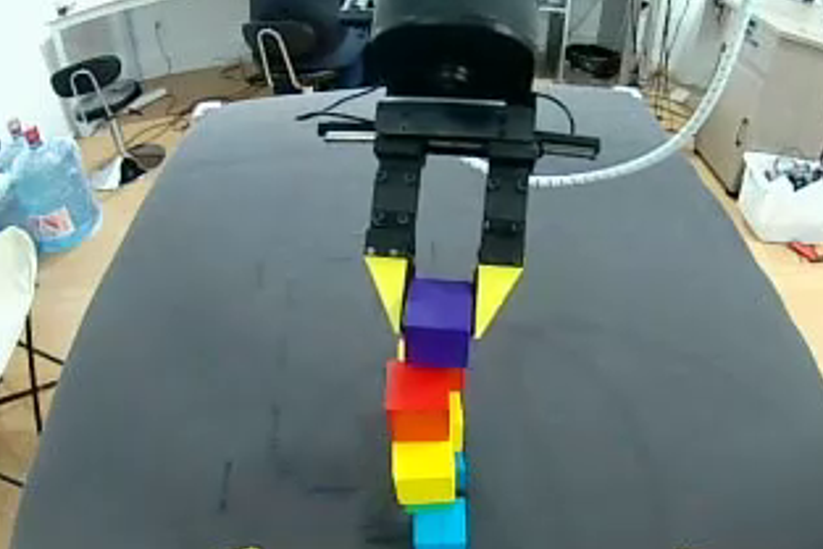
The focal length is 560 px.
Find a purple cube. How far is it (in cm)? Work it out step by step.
Position in the image: (435, 306)
Edge pixels: (437, 279), (437, 366)
Span in the image = 366 - 279 = 87 px
Actual span ≈ 4.1 cm
Depth = focal length * actual span / span in the image = 560 * 4.1 / 87 = 26.4 cm
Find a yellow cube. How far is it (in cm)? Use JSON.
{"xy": [424, 466], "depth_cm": 27.4}
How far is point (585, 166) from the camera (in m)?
0.625
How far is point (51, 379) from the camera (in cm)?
130.9
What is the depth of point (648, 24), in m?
2.416
